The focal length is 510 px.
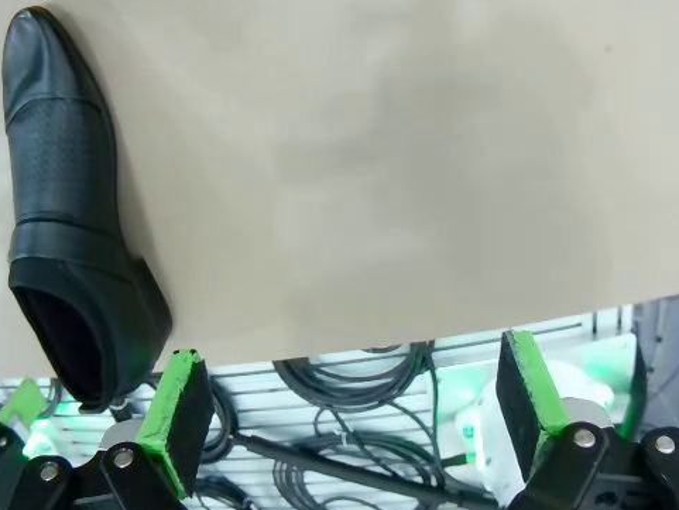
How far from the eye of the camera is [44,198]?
271mm

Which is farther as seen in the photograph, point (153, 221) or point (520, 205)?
point (153, 221)

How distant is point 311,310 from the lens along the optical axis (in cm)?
36.4

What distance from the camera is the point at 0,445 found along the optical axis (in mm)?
234

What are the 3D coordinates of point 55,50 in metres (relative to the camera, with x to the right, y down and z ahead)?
(-0.178, -0.126, 0.267)

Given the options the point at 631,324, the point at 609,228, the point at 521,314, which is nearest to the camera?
the point at 609,228

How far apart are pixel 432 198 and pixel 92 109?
0.732 ft

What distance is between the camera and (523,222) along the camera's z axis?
12.31 inches

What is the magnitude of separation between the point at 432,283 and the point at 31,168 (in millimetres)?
272

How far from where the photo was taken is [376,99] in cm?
29.0

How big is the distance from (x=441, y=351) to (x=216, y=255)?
0.958 ft

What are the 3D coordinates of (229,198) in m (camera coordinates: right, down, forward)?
(-0.073, -0.037, 0.331)

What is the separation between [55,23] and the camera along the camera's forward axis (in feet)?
0.885

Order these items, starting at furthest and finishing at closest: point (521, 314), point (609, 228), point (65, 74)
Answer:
1. point (521, 314)
2. point (609, 228)
3. point (65, 74)

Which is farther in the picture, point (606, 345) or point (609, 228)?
point (606, 345)

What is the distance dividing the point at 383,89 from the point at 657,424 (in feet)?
5.758

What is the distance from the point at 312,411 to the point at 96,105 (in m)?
0.447

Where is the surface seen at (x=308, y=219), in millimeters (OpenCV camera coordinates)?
(-20, -23, 331)

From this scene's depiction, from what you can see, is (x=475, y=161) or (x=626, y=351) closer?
(x=475, y=161)

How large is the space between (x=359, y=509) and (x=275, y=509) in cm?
13.1

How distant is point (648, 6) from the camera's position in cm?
23.8

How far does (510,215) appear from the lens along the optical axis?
0.312 meters

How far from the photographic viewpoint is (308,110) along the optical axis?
298mm
